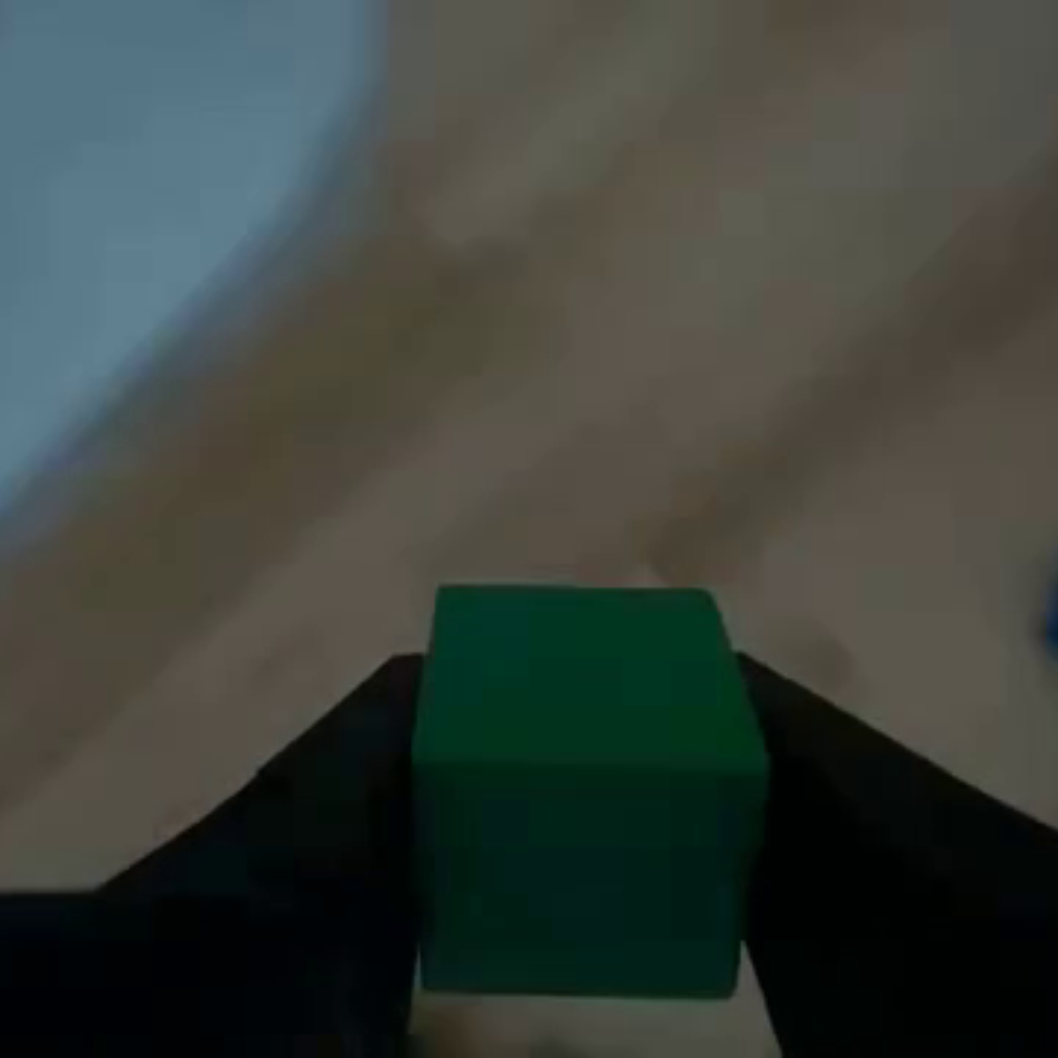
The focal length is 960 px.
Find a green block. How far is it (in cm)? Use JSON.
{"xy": [589, 762], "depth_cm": 7.9}
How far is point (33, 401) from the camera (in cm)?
26.2
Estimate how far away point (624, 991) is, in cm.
8.7
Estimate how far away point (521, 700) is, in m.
0.09
